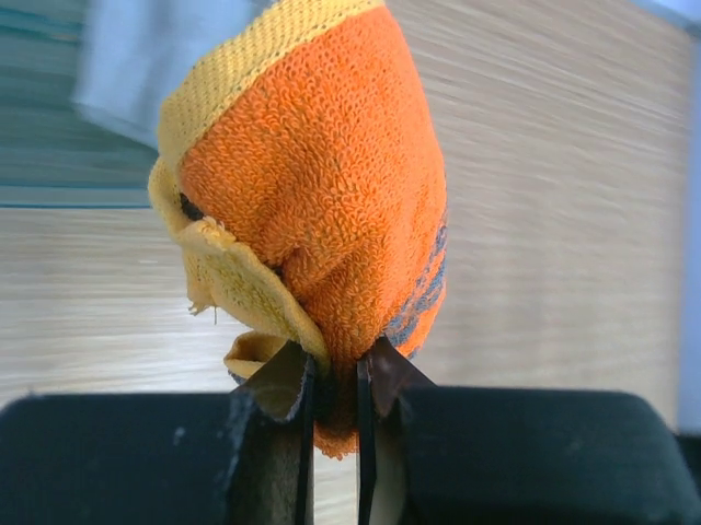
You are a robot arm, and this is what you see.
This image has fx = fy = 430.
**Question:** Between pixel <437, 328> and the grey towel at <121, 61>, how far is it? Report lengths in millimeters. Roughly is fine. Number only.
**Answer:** 373

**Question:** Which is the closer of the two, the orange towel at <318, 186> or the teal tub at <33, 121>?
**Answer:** orange towel

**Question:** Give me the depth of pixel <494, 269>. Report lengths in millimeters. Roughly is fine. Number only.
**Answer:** 508

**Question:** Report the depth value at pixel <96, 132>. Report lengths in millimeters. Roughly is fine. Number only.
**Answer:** 311

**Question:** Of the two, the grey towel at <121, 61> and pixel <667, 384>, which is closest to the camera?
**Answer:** grey towel at <121, 61>

